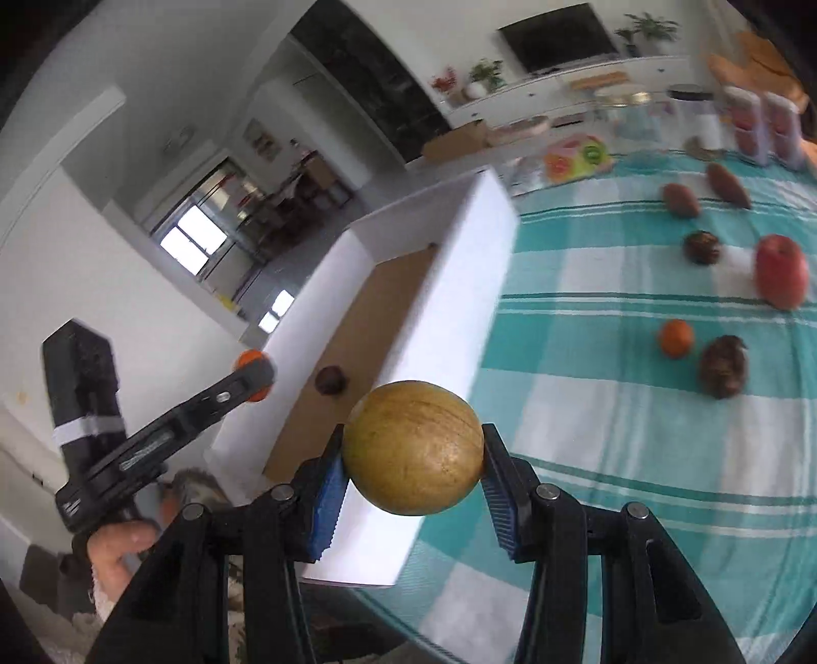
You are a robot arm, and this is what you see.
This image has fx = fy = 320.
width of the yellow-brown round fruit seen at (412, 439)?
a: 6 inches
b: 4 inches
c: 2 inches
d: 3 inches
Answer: c
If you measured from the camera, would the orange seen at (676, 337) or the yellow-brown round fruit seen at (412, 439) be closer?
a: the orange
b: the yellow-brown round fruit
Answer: b
